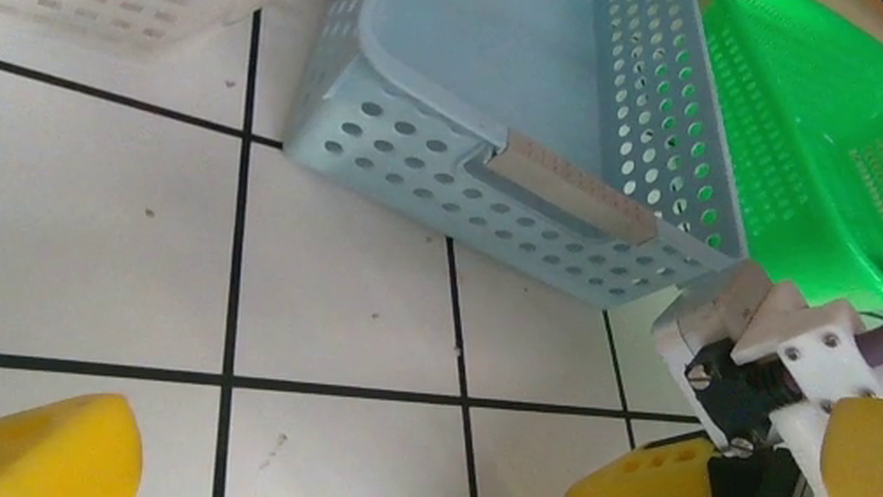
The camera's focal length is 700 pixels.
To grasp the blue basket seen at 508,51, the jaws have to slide right.
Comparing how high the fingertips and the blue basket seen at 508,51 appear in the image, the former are lower.
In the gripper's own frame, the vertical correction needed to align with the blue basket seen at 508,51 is 0.048 meters down.
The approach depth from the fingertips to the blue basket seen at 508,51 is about 0.346 meters.
